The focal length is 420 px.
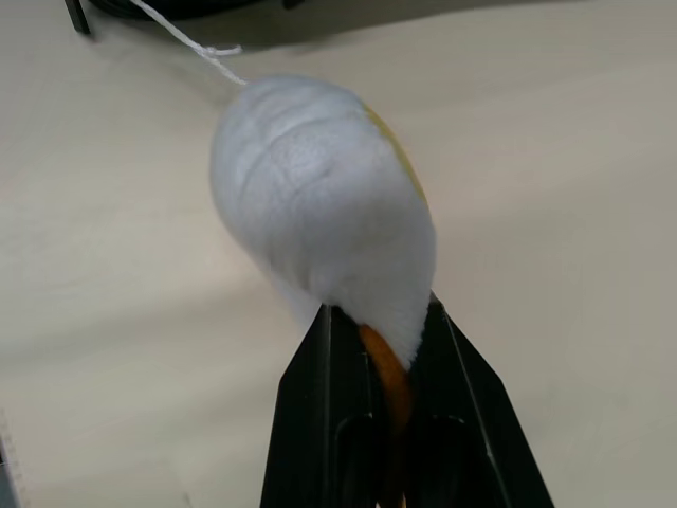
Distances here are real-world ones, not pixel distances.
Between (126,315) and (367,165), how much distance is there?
0.321 ft

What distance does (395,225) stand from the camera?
70 millimetres

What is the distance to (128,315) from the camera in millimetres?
129

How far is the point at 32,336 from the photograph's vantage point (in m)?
0.124

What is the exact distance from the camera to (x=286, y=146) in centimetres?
8.0

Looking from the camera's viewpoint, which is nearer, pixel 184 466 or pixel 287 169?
pixel 287 169

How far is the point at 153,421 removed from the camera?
0.127m

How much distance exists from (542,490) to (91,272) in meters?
0.132

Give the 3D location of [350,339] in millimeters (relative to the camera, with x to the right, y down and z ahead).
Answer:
(2, 14, 66)

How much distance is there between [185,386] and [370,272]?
0.288 ft

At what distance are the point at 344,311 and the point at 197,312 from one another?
0.244 feet

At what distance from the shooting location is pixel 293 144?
0.080m

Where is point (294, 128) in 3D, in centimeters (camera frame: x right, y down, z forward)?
(-0.9, -2.4, 8.3)

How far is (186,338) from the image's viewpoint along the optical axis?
129mm

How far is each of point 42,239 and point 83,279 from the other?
0.059 ft

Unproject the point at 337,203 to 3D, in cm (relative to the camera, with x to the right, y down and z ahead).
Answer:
(0.0, -0.8, 7.2)

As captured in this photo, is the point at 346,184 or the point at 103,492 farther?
the point at 103,492

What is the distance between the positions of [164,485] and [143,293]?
0.059 metres

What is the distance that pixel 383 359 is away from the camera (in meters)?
0.065

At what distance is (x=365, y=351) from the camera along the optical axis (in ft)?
0.212

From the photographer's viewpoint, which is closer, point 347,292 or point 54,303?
point 347,292
